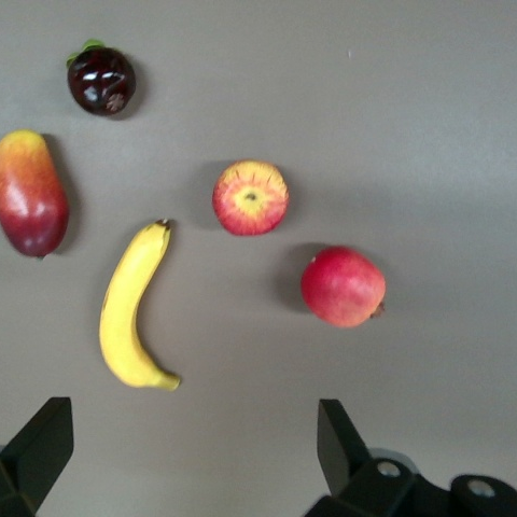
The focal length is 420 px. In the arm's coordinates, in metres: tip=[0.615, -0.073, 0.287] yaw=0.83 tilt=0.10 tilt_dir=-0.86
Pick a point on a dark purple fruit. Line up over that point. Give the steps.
Dark purple fruit: pixel (101, 78)
Where the gripper would land: (214, 269)
Gap right in the image ≈ -0.092 m
Gap up in the image ≈ 0.184 m
Image right, in the arm's axes = (cos(yaw), sin(yaw)) = (cos(0.83), sin(0.83)) = (0.675, 0.738)
Image up, in the arm's axes = (-sin(yaw), cos(yaw)) = (-0.738, 0.675)
Move = gap right × image right + gap up × image up = -0.092 × (0.675, 0.738) + 0.184 × (-0.738, 0.675) = (-0.198, 0.056) m
New position = tip + move = (0.615, -0.073) + (-0.198, 0.056) = (0.417, -0.017) m
Distance to move = √((-0.198)² + 0.056²) = 0.206 m
Lined up before the move (within 0.02 m)? 0.206 ≥ 0.02, so no
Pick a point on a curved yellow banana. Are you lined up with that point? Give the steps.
Curved yellow banana: pixel (125, 355)
Where the gripper would land: (214, 269)
Gap right in the image ≈ -0.095 m
Gap up in the image ≈ -0.084 m
Image right, in the arm's axes = (cos(yaw), sin(yaw)) = (cos(0.83), sin(0.83)) = (0.675, 0.738)
Image up, in the arm's axes = (-sin(yaw), cos(yaw)) = (-0.738, 0.675)
Move = gap right × image right + gap up × image up = -0.095 × (0.675, 0.738) + (-0.084) × (-0.738, 0.675) = (-0.002, -0.127) m
New position = tip + move = (0.615, -0.073) + (-0.002, -0.127) = (0.613, -0.200) m
Distance to move = √((-0.002)² + (-0.127)²) = 0.127 m
Lined up (within 0.02 m)? 0.127 ≥ 0.02, so no
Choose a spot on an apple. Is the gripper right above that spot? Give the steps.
Apple: pixel (250, 191)
Where the gripper would land: (214, 269)
Gap right in the image ≈ 0.036 m
Gap up in the image ≈ 0.084 m
Image right, in the arm's axes = (cos(yaw), sin(yaw)) = (cos(0.83), sin(0.83)) = (0.675, 0.738)
Image up, in the arm's axes = (-sin(yaw), cos(yaw)) = (-0.738, 0.675)
Move = gap right × image right + gap up × image up = 0.036 × (0.675, 0.738) + 0.084 × (-0.738, 0.675) = (-0.038, 0.083) m
New position = tip + move = (0.615, -0.073) + (-0.038, 0.083) = (0.577, 0.010) m
Distance to move = √((-0.038)² + 0.083²) = 0.091 m
Lined up (within 0.02 m)? 0.091 ≥ 0.02, so no
